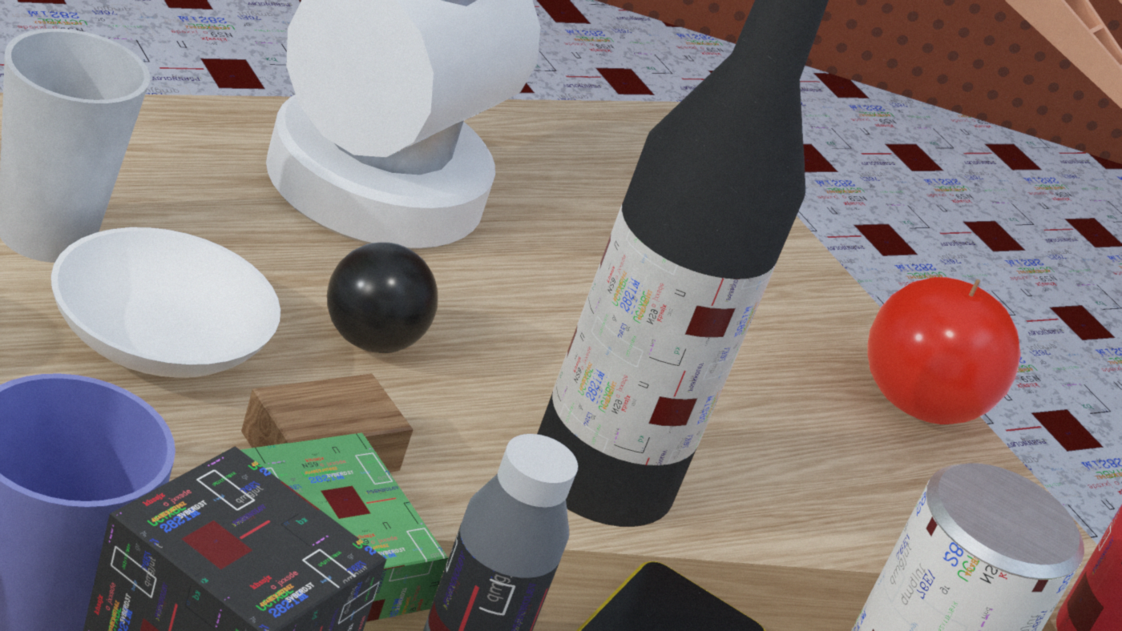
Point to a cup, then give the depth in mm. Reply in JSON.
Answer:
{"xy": [63, 135], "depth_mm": 952}

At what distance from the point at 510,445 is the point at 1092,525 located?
66.14 inches

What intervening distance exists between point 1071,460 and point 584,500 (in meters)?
1.61

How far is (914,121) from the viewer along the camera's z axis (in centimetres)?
312.6

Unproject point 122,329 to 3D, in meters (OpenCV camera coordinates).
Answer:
(-0.214, 0.007, 0.969)

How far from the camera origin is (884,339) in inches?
43.15

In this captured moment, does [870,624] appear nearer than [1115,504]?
Yes

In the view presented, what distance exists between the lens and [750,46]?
2.793 ft

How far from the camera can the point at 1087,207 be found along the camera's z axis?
305.6 centimetres

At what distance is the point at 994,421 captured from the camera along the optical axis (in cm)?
246.5

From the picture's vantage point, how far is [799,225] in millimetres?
1271

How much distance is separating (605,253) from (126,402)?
0.24 meters

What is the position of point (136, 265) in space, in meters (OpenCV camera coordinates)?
(-0.214, -0.025, 1.001)

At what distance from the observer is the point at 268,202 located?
3.635 feet

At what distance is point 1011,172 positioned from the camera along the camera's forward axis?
3077mm

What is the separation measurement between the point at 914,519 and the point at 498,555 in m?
0.20

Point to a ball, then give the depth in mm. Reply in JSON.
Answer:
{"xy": [382, 297], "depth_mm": 985}

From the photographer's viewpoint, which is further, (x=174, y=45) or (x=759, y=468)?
(x=174, y=45)

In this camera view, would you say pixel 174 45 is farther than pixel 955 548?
Yes
